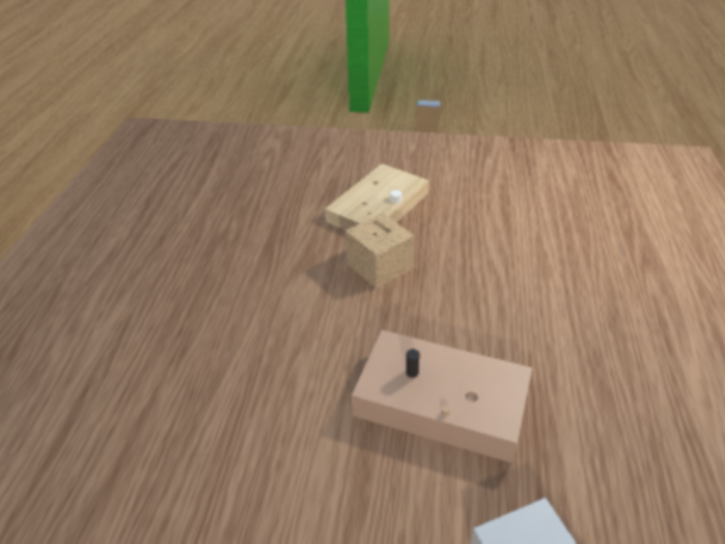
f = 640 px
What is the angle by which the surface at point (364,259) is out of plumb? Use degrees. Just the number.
1
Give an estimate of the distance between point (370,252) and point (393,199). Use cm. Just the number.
17.6
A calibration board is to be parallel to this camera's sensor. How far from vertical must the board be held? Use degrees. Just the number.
42
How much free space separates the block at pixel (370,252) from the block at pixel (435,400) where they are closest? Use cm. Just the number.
11.8
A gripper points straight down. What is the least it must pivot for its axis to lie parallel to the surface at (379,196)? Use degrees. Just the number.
90
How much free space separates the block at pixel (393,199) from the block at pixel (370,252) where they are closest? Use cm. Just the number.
1.3
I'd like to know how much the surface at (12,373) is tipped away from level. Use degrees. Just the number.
0
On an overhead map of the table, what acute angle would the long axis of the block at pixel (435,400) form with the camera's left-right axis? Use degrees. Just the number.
20
